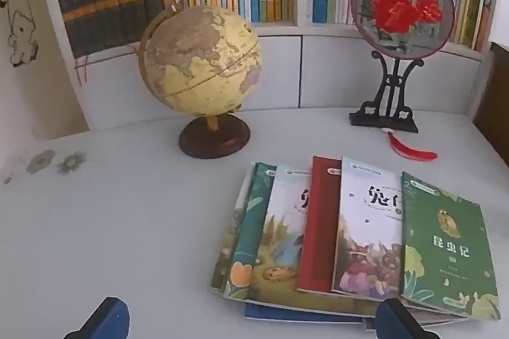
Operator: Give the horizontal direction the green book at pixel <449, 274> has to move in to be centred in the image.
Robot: left
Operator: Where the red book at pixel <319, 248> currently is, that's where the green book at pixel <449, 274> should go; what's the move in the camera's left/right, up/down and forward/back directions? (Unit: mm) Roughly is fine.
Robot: 176 left, 37 up, 31 forward
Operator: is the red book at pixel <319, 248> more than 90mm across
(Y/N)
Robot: N
